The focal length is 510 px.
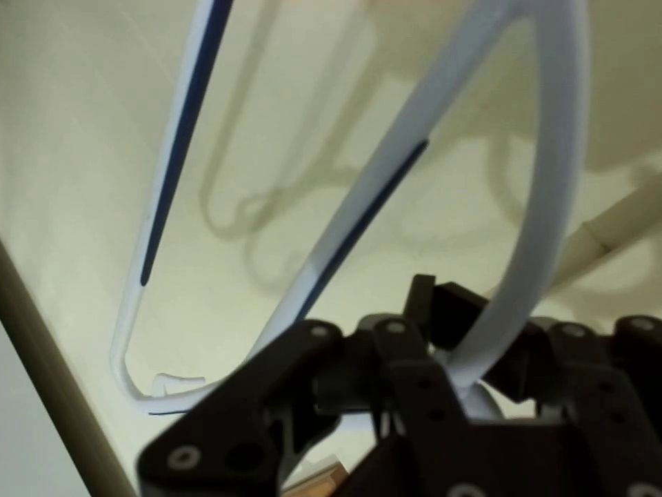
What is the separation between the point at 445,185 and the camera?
0.846 ft

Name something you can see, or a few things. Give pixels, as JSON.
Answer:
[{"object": "hanger", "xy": [369, 186]}]

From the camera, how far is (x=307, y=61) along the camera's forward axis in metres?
0.292

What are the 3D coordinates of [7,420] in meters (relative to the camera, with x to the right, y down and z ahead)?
(-0.475, 0.253, 0.751)

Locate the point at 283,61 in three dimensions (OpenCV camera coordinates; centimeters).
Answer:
(-2.9, -11.3, 30.5)

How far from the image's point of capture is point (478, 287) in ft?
0.872

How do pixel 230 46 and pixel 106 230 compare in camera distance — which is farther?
pixel 106 230

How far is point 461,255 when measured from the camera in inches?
10.44

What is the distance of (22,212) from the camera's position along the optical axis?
755 millimetres

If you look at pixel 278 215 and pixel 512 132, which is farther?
pixel 278 215

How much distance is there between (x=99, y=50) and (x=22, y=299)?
2.026 ft

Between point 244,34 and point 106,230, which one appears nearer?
point 244,34

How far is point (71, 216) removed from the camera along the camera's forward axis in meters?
0.624

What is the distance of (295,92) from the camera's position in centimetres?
30.6

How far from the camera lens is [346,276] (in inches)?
12.85

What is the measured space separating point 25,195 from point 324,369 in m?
0.751

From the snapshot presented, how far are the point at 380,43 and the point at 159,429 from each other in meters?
0.580

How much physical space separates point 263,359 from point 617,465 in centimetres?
6.9
